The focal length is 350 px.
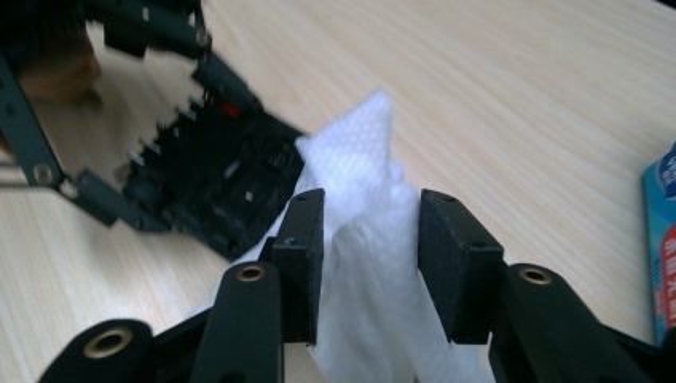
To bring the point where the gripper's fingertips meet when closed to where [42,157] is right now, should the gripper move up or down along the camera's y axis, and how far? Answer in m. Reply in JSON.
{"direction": "up", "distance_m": 0.019}

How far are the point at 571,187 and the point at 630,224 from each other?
0.033 meters

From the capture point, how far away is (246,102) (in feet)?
0.513

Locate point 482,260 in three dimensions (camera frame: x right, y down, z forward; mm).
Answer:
(29, 14, 69)

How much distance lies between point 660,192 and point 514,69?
0.122 metres

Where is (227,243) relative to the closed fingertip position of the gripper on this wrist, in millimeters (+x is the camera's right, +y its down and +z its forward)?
(-51, 13, 19)

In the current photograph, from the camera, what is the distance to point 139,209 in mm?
139

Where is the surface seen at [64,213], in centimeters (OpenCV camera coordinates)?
(-13.6, 1.1, 17.1)

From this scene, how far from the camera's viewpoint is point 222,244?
0.131m

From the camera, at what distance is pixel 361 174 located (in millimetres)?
102

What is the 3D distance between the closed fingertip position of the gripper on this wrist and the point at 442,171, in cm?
9.9

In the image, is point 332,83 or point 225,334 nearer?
point 225,334

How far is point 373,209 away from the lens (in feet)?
0.311

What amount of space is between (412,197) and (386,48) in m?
0.192

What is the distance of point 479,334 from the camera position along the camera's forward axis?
7.1cm

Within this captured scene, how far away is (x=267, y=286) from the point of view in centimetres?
6.3

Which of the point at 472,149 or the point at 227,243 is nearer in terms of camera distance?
the point at 227,243

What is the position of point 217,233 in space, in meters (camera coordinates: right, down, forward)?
(-0.046, 0.016, 0.134)

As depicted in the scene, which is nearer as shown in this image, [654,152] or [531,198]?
[531,198]

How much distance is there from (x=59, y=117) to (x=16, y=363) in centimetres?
13.8

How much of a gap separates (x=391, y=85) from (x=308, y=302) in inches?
7.60

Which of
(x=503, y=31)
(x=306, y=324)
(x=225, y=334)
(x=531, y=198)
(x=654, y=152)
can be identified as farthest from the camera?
(x=503, y=31)

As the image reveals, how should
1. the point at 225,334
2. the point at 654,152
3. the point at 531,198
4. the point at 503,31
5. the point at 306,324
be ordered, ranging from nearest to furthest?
the point at 225,334, the point at 306,324, the point at 531,198, the point at 654,152, the point at 503,31

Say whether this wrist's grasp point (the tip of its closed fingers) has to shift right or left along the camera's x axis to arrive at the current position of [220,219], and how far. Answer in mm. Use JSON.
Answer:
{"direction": "left", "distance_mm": 55}

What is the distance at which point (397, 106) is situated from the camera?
22.3cm

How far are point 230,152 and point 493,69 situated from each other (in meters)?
0.200

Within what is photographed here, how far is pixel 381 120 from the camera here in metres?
0.109
